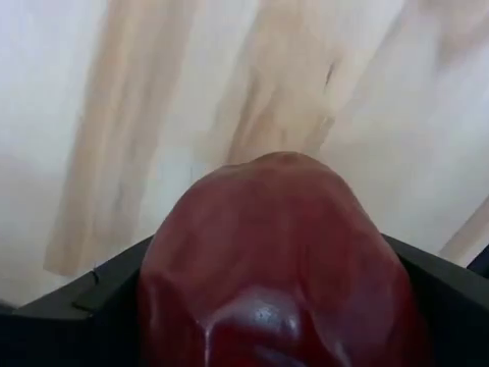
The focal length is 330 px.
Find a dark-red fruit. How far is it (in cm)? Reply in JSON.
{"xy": [280, 266], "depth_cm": 6.4}
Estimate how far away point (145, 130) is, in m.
0.127
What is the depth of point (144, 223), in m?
0.146
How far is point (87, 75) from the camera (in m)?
0.118
